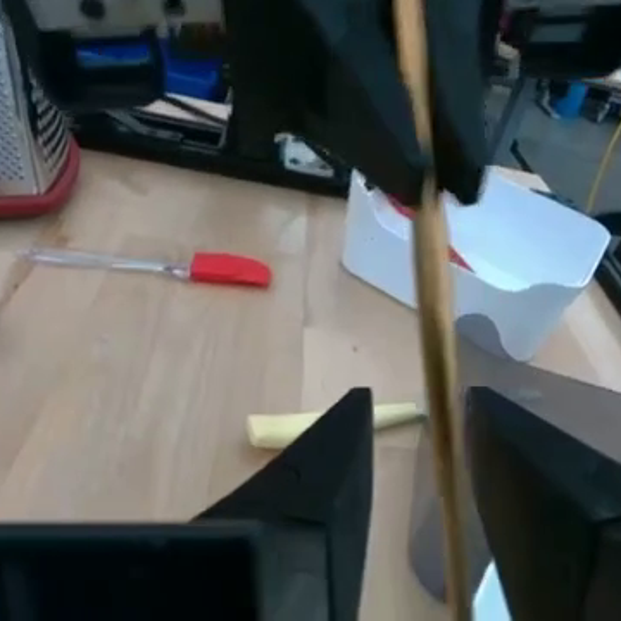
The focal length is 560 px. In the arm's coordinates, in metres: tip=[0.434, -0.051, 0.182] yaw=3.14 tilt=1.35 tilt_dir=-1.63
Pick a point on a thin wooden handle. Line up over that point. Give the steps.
Thin wooden handle: at (432, 230)
Going straight down, the gripper lands at: (417, 410)
Offset right in the image: about -0.004 m
Offset up in the image: about 0.017 m
Image right, in the arm's axes = (cos(yaw), sin(yaw)) = (cos(3.14), sin(3.14)) = (-1.000, 0.002)
Image up, in the arm's axes = (-sin(yaw), cos(yaw)) = (-0.002, -1.000)
Move = offset right * image right + offset up * image up = -0.004 * (-1.000, 0.002) + 0.017 * (-0.002, -1.000) = (0.004, -0.017) m
Target = tip + move = (0.434, -0.051) + (0.004, -0.017) = (0.438, -0.068) m
Length of the move = sqrt(0.004^2 + (-0.017)^2) = 0.017 m
Lined up before the move (within 0.02 m)? 0.017 < 0.02, so yes
